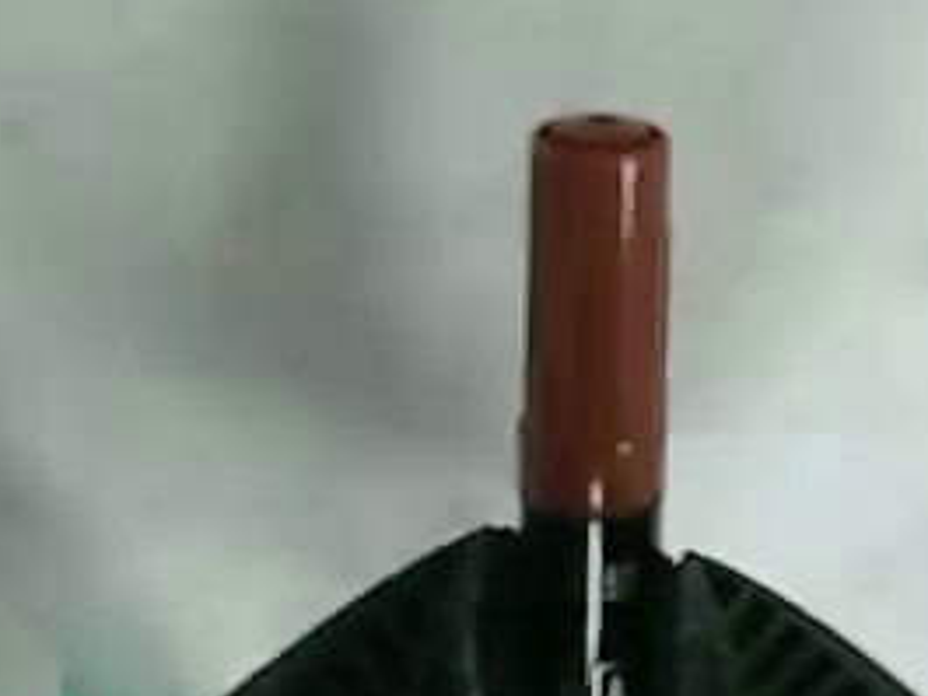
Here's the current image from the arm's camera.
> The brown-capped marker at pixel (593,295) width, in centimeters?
1.1cm
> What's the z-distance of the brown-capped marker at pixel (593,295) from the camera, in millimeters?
116mm
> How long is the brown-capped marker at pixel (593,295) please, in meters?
0.030m
